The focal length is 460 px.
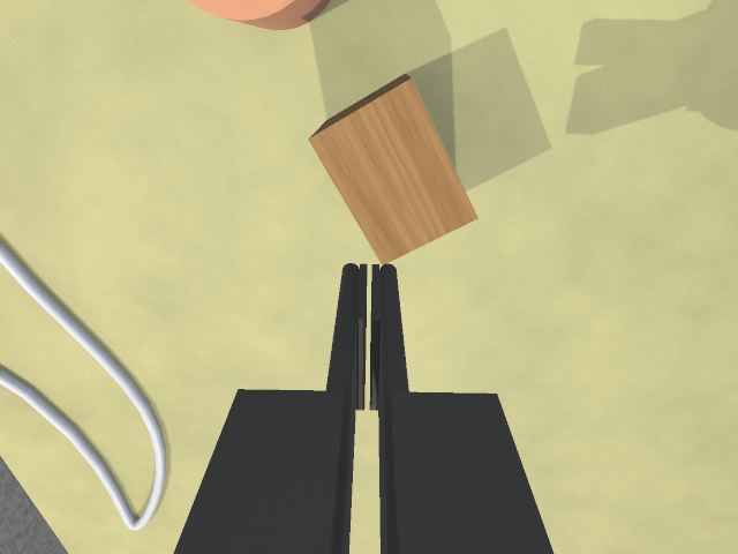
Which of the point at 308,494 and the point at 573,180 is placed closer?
the point at 308,494

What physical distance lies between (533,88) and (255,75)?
0.387 ft

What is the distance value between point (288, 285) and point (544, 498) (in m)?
0.218

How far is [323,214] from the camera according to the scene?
220 mm

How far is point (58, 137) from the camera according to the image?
208 mm

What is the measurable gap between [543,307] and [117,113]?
224mm

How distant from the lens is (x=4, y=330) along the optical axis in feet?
0.835

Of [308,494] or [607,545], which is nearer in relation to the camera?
[308,494]

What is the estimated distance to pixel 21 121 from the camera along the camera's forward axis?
0.675 ft

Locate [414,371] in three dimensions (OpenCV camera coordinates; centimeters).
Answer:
(2.6, 5.3, 25.7)

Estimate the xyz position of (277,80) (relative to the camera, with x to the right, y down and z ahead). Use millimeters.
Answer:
(-39, -84, 195)

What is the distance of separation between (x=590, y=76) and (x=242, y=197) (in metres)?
0.162

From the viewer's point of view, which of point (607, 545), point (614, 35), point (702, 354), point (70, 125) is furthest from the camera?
point (607, 545)

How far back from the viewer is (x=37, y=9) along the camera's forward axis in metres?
0.186

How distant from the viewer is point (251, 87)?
0.196m

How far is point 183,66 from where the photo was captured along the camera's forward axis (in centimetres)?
19.4

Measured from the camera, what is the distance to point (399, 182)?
15.7 cm

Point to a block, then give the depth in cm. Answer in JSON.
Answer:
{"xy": [393, 170], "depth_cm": 15.5}
